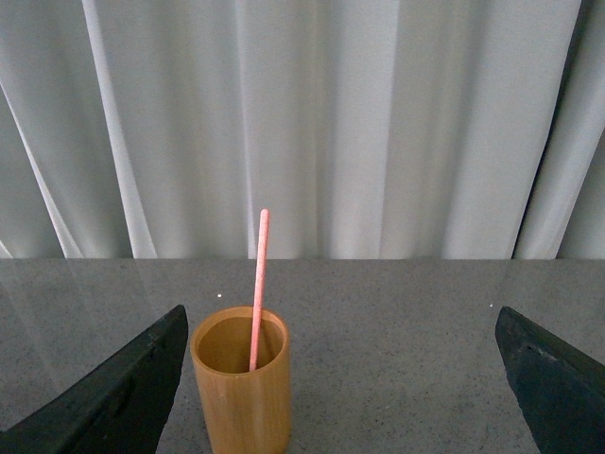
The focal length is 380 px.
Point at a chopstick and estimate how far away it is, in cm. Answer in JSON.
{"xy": [257, 285], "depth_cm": 32.1}
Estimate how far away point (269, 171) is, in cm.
55.8
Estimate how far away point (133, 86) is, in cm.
49.1
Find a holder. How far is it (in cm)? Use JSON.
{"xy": [241, 390], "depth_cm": 28.1}
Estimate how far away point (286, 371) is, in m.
0.310
